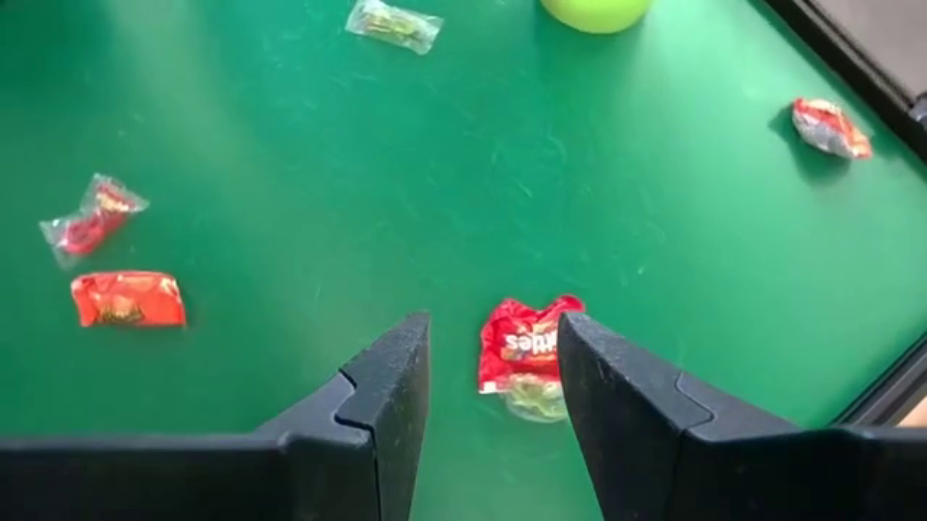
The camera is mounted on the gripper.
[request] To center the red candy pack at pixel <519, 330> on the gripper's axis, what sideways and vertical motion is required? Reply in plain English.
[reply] Move the gripper 3.2 cm to the right and 11.4 cm down.
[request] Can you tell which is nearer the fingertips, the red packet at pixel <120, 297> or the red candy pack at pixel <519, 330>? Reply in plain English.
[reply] It's the red candy pack that's closer.
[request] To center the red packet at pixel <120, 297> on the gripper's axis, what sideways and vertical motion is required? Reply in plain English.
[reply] Aligning the claw with the red packet at pixel <120, 297> in the end effector's frame takes 24.9 cm to the left and 8.6 cm down.
